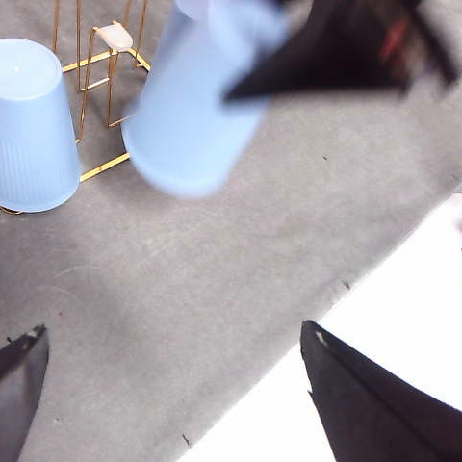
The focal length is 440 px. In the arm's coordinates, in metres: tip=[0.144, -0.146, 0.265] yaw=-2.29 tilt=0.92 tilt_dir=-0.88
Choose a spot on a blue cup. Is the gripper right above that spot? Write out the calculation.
Blue cup: at (28, 167)
Going straight down, the gripper lands at: (111, 436)
Gap right in the picture ≈ -0.077 m
Gap up in the picture ≈ 0.160 m
Picture right, in the arm's axes = (cos(yaw), sin(yaw)) = (cos(-2.29), sin(-2.29)) = (-0.659, -0.752)
Picture up, in the arm's axes = (-sin(yaw), cos(yaw)) = (0.752, -0.659)
Move = gap right · picture right + gap up · picture up = -0.077 · (-0.659, -0.752) + 0.160 · (0.752, -0.659) = (0.171, -0.048) m
Target = tip + move = (0.144, -0.146) + (0.171, -0.048) = (0.315, -0.194) m
Distance to move = √(0.171² + (-0.048)²) = 0.178 m
Lined up (within 0.02 m)? 0.178 ≥ 0.02, so no
